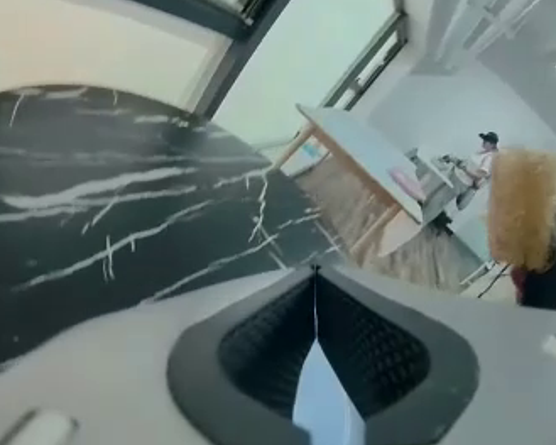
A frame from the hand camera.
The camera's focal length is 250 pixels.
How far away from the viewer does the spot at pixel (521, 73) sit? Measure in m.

That's 2.26 m.

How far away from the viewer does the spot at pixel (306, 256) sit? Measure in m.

That's 0.52 m.

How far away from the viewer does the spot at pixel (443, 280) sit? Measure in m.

That's 2.48 m.

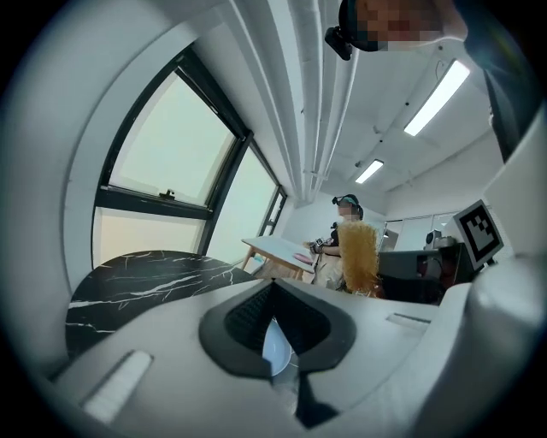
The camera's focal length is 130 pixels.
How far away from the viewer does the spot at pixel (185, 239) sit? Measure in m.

That's 0.97 m.

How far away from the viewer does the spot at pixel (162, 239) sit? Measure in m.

That's 0.76 m.

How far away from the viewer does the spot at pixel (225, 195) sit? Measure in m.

That's 1.15 m.

